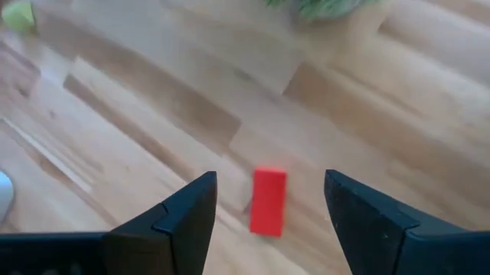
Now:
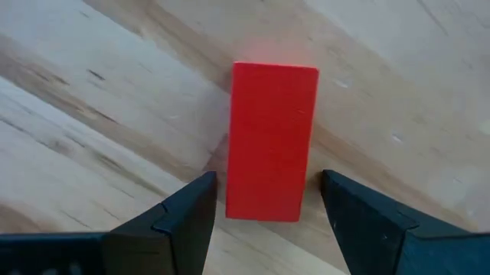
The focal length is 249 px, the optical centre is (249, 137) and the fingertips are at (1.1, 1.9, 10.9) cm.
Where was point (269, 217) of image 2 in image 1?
[268, 233]
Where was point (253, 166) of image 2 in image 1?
[261, 209]
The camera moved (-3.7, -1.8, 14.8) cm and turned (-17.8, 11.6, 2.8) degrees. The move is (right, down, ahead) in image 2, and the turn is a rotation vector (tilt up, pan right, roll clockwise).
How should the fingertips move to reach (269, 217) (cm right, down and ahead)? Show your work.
In image 1: (268, 233)
Lens distortion: small
Corrected for the turn = (268, 233) rotated by (17.8, -11.6, -2.8) degrees = (220, 152)
Parallax in y = 152 - 217 = -65 px
Pixels from centre = 152 - 137 = 15 px
Depth = (focal length × move down - pixels from centre × move ahead) / parallax = (249 × (-1.8) - 15 × 14.8) / (-65) = (-448.2 - 222) / (-65) = -670.2 / (-65) = 10.3 cm
Right of the camera = (x - centre x) × depth / focal length = (269 - 249) × 10.3 / 249 = 0.8 cm
Down from the camera = (y - centre y) × depth / focal length = (217 - 137) × 10.3 / 249 = 3.3 cm
From the fingertips = (right, down, depth) - fingertips = (0.8, 3.3, 10.3) - (1.1, 1.9, 10.9) = (-0.3, 1.4, -0.6) cm
Would the fingertips close on that exact spot? maybe
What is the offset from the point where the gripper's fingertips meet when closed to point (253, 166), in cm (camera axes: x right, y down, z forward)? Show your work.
In image 1: (261, 209)
Lens distortion: small
Corrected for the turn = (261, 209) rotated by (17.8, -11.6, -2.8) degrees = (212, 130)
Parallax in x = 212 - 253 = -41 px
Pixels from centre = 212 - 249 = -37 px
Depth = (focal length × move right - pixels from centre × move ahead) / parallax = (249 × (-3.7) - (-37) × 14.8) / (-41) = (-921.3 - (-547.6)) / (-41) = -373.7 / (-41) = 9.1 cm
Right of the camera = (x - centre x) × depth / focal length = (253 - 249) × 9.1 / 249 = 0.1 cm
Down from the camera = (y - centre y) × depth / focal length = (166 - 137) × 9.1 / 249 = 1.1 cm
From the fingertips = (right, down, depth) - fingertips = (0.1, 1.1, 9.1) - (1.1, 1.9, 10.9) = (-1.0, -0.8, -1.8) cm
Would the fingertips close on that exact spot? maybe
